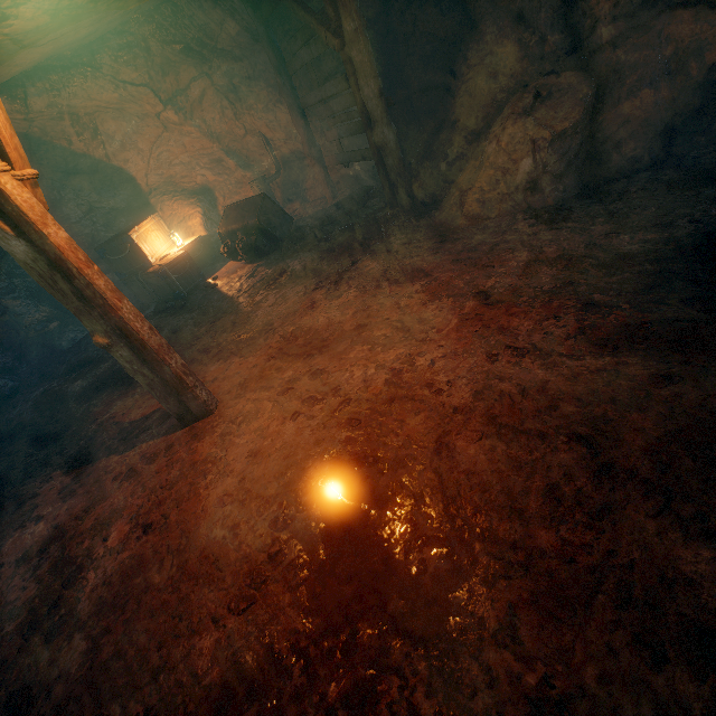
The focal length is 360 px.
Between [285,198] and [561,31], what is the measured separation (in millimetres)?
8175

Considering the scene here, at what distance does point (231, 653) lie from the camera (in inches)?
87.4

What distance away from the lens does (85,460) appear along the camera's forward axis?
4.78 m

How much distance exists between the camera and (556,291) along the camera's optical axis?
3.63 meters

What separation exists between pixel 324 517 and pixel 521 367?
6.67 ft

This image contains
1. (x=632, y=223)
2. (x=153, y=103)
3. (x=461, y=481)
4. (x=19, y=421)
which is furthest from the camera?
(x=153, y=103)

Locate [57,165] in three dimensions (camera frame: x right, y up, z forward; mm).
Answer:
(-8109, 5210, 9664)

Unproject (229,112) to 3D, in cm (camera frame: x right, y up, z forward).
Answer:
(-364, 698, 1017)

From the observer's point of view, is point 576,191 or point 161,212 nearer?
point 576,191

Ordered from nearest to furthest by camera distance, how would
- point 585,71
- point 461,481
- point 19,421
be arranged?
point 461,481, point 585,71, point 19,421

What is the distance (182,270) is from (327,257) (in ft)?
14.0

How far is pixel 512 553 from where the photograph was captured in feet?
6.75

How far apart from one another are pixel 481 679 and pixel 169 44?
1252cm

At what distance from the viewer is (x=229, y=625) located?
7.72 feet

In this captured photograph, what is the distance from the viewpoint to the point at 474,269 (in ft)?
15.0

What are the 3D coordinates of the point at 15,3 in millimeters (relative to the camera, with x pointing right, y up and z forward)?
(-3910, 4037, 4082)

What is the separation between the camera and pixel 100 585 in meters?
3.08

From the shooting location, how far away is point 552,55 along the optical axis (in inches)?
209

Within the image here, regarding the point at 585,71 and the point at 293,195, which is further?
the point at 293,195

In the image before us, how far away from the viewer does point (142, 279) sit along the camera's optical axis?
353 inches

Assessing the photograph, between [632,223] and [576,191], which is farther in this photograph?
[576,191]

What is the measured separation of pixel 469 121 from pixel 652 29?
2439 mm

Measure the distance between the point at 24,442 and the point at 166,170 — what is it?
29.7 ft
